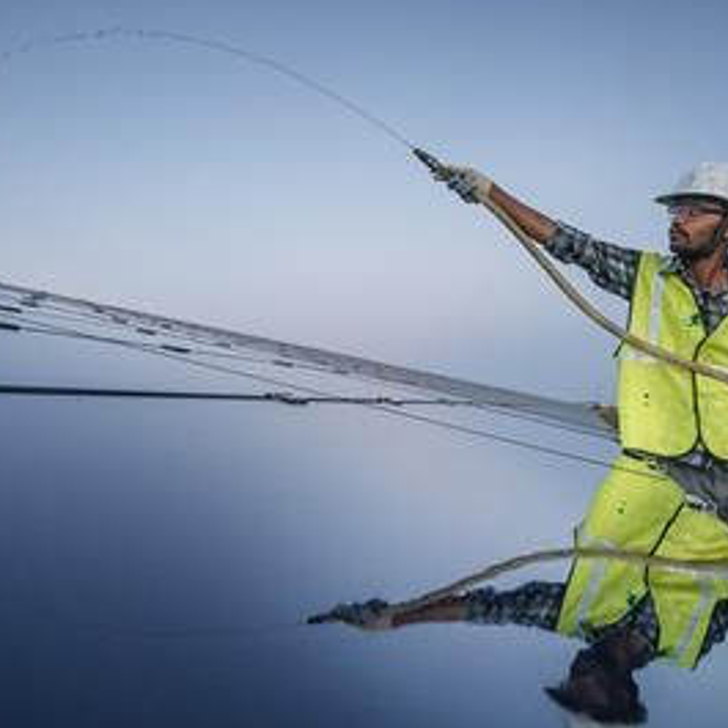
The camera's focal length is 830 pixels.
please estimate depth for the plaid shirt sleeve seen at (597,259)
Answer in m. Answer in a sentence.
The range from the camera to the plaid shirt sleeve seen at (597,259) is 2.48m.
